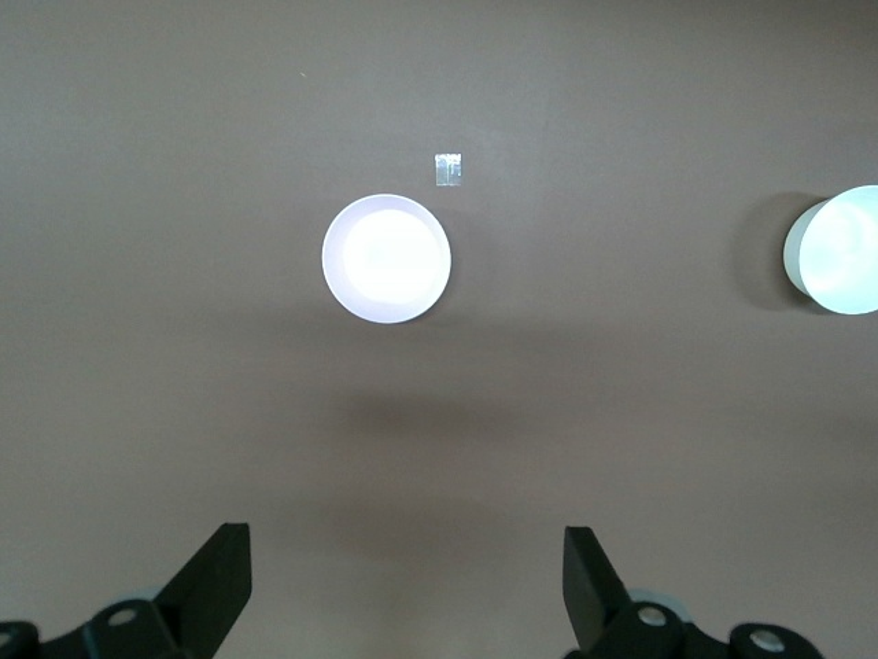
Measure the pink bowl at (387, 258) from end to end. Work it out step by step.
Physical size ≈ 12.6 cm
Edge pixels: (386, 194), (386, 323)
Apparent size = 323 − 194 = 129 px
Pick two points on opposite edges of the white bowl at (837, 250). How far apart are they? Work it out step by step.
Physical size ≈ 10.7 cm
Edge pixels: (829, 199), (829, 310)
Apparent size = 310 − 199 = 111 px
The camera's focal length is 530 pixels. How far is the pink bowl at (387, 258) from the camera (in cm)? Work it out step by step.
Distance from the camera = focal length × physical size ÷ apparent size = 530 × 12.6 ÷ 129 = 51.8 cm
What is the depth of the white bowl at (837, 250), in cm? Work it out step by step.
Distance from the camera = focal length × physical size ÷ apparent size = 530 × 10.7 ÷ 111 = 51.1 cm
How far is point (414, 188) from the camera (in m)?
0.53
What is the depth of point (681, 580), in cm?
60.4
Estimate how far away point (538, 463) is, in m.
0.58
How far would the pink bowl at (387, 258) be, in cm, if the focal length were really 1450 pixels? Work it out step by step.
Distance from the camera = focal length × physical size ÷ apparent size = 1450 × 12.6 ÷ 129 = 141.6 cm
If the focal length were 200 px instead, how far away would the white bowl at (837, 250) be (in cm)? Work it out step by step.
Distance from the camera = focal length × physical size ÷ apparent size = 200 × 10.7 ÷ 111 = 19.3 cm
